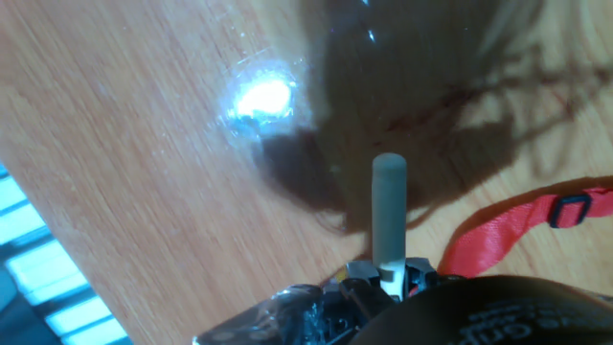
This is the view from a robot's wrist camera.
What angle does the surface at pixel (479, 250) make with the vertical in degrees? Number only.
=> 69
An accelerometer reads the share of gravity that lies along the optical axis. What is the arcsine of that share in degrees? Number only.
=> 71
